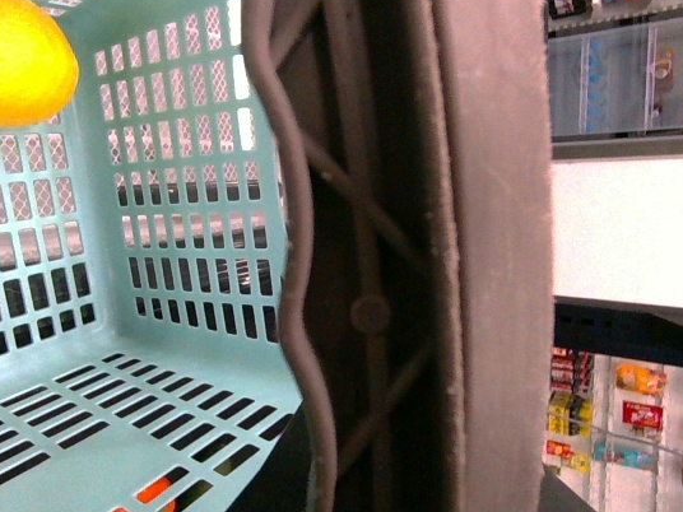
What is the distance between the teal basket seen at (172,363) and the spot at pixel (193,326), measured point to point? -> 2.5 centimeters
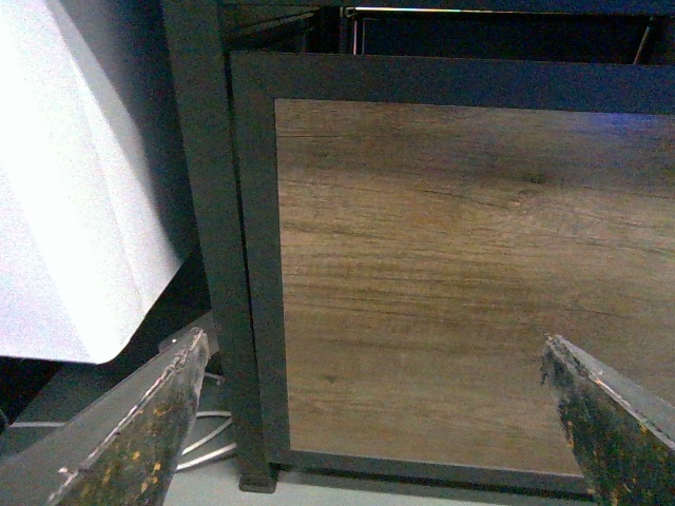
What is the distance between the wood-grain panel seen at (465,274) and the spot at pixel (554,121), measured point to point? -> 12.5 centimeters
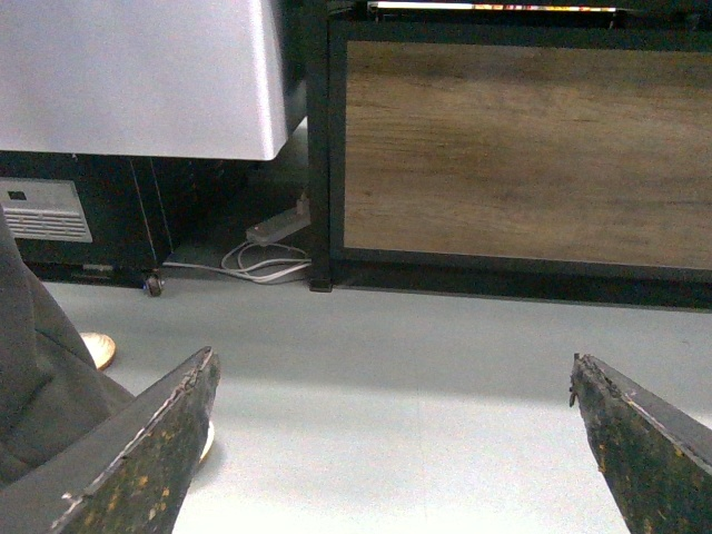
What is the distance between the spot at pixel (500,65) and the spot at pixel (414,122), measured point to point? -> 16.5 centimeters
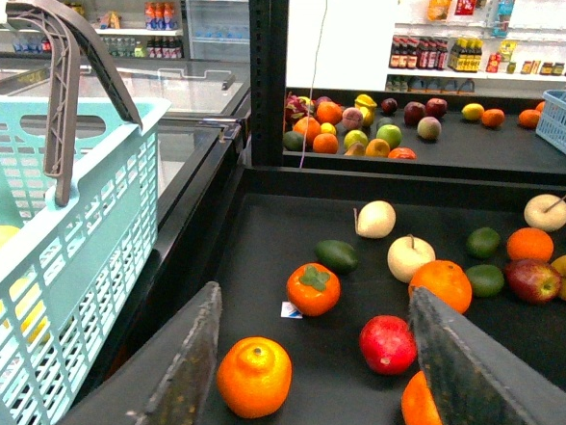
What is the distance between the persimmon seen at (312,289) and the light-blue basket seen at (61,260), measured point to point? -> 39.8 centimeters
